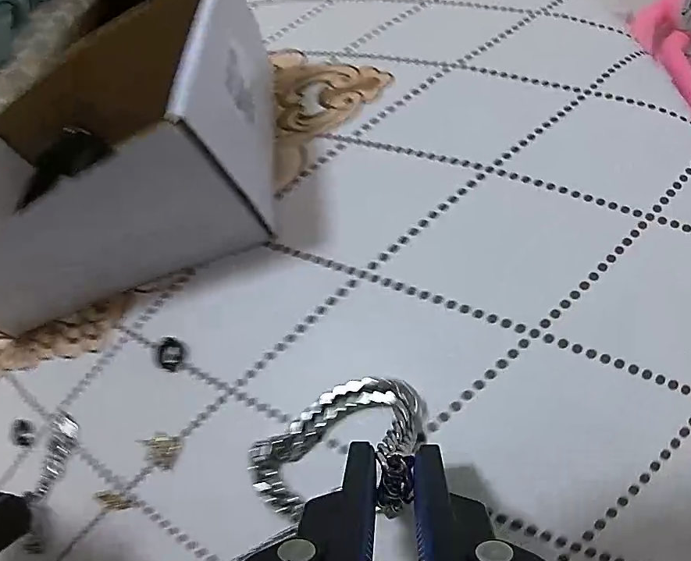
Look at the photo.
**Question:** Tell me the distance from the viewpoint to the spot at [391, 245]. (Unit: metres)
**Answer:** Roughly 0.175 metres from the viewpoint.

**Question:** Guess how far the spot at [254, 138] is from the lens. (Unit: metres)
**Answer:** 0.194 metres from the camera.

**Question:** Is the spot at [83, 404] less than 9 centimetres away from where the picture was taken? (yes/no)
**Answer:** No.

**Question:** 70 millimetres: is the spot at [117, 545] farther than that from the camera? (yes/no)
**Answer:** Yes.

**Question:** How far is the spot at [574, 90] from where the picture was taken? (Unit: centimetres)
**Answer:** Around 18.4 centimetres.

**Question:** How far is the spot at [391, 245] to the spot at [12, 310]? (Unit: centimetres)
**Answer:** Just about 19.2 centimetres.

